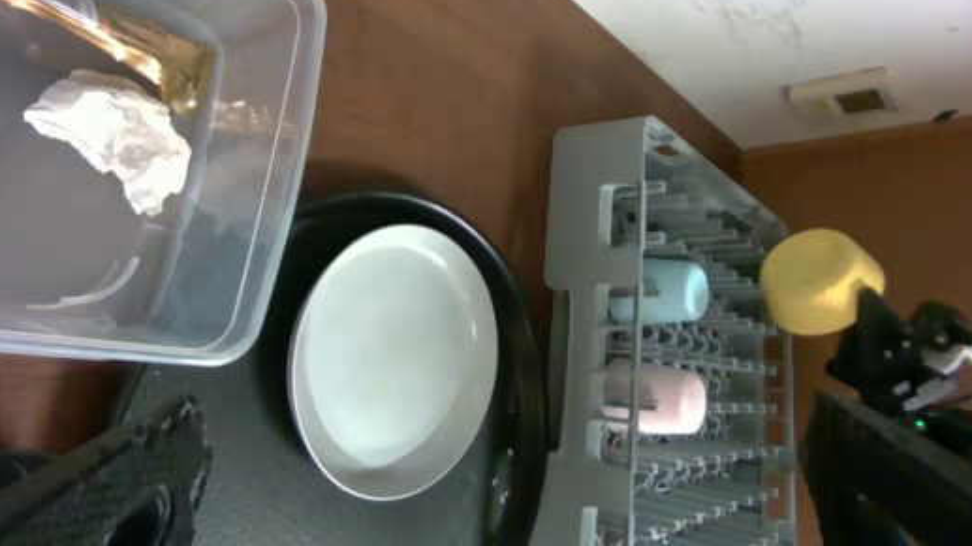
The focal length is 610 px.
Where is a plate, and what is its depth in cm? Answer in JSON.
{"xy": [391, 341], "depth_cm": 44.5}
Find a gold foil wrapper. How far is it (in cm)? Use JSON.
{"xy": [172, 59], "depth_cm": 31.4}
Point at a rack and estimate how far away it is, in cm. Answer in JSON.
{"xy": [698, 488], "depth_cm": 71.3}
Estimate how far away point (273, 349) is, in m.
0.38
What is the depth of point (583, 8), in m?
0.72
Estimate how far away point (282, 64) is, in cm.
30.2
